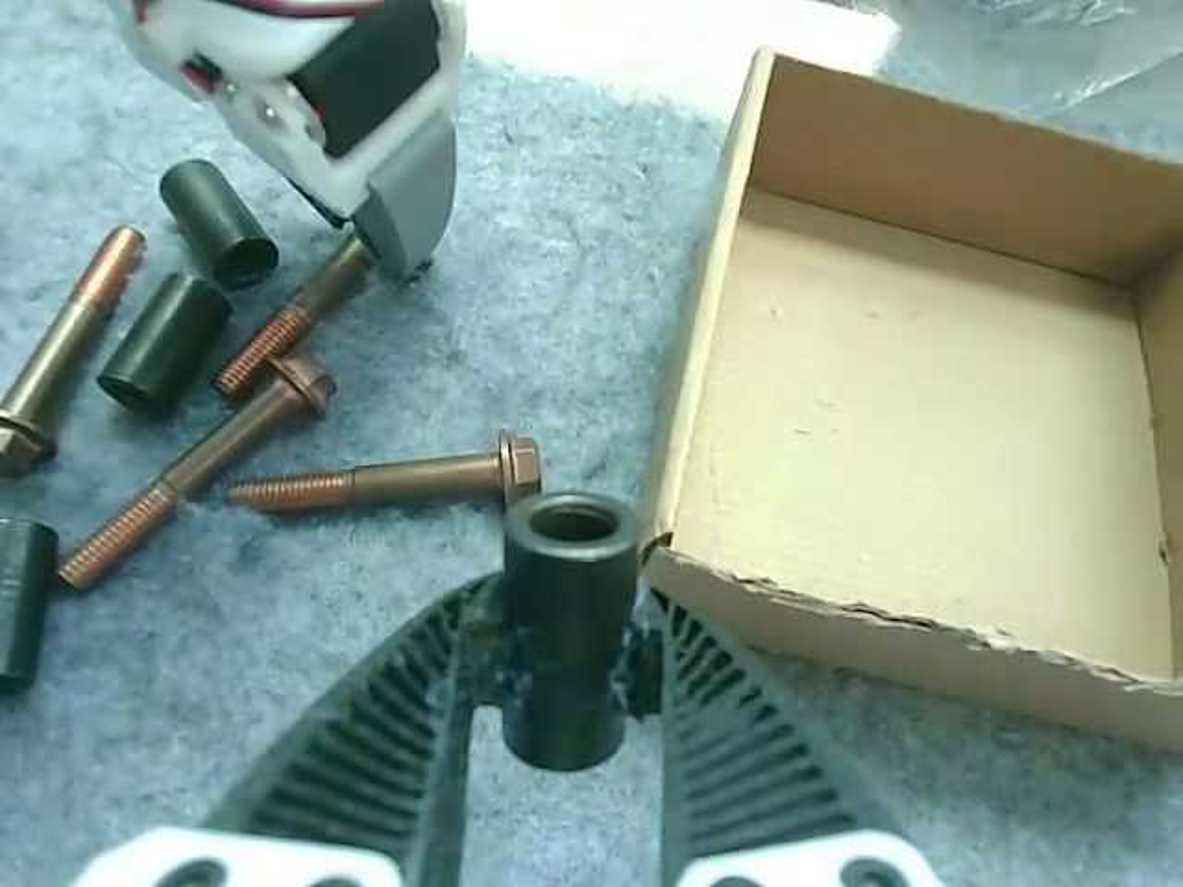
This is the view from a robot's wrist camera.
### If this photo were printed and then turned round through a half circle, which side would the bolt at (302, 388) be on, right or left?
right

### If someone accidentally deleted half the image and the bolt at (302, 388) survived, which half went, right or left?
right

